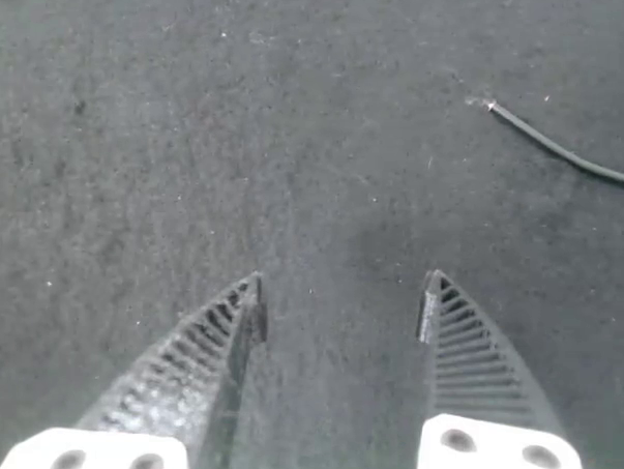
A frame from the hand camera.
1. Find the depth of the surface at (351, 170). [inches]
6.7
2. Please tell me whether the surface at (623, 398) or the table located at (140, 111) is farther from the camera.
table located at (140, 111)
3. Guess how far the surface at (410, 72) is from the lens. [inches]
6.7
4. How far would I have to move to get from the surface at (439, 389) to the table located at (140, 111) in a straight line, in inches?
6.0
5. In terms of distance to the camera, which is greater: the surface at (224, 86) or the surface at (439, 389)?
surface at (224, 86)
